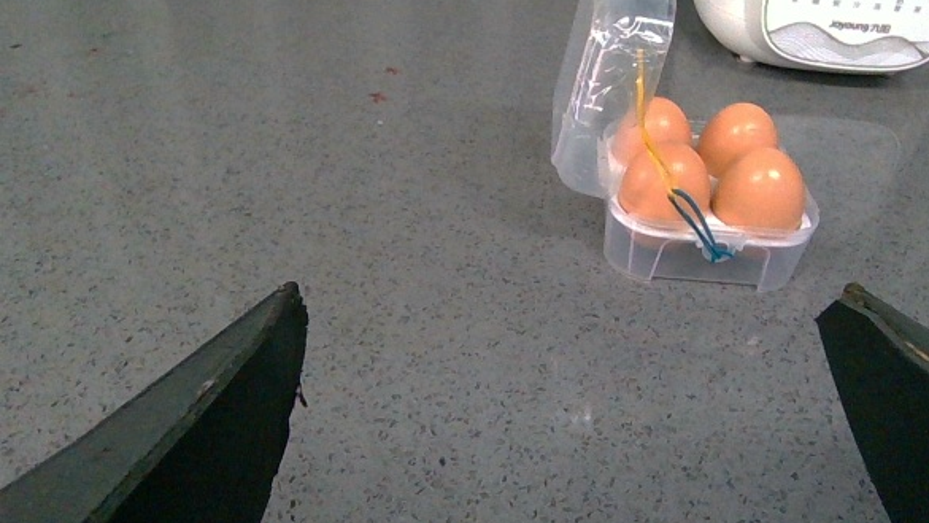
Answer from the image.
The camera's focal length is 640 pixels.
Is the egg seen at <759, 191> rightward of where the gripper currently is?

yes

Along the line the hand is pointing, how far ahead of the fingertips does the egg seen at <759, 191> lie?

0.170 meters

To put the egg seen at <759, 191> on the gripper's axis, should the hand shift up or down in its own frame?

down

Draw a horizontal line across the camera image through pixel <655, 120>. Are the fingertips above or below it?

below

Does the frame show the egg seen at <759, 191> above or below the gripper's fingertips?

above

